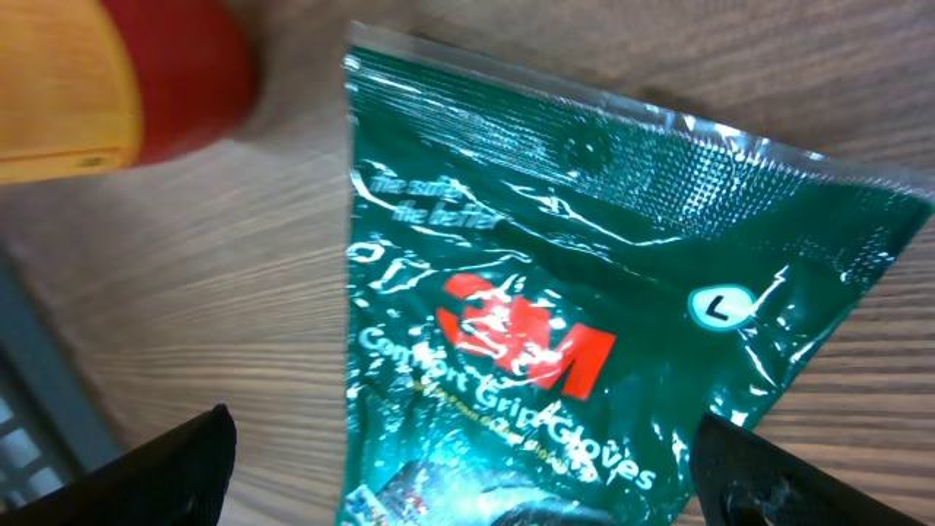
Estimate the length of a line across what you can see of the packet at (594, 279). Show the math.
Physical size ≈ 14.6 cm
Edge pixels: (350, 275), (871, 285)
Apparent size = √((871 - 350)² + (285 - 275)²) = 521 px
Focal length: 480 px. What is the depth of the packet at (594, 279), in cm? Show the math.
Distance from the camera = focal length · physical size / apparent size = 480 · 14.6 / 521 = 13.5 cm
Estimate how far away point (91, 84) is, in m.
0.124
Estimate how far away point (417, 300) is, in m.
0.160
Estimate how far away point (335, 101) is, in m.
0.163
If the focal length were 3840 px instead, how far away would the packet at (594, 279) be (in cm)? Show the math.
Distance from the camera = focal length · physical size / apparent size = 3840 · 14.6 / 521 = 107.6 cm
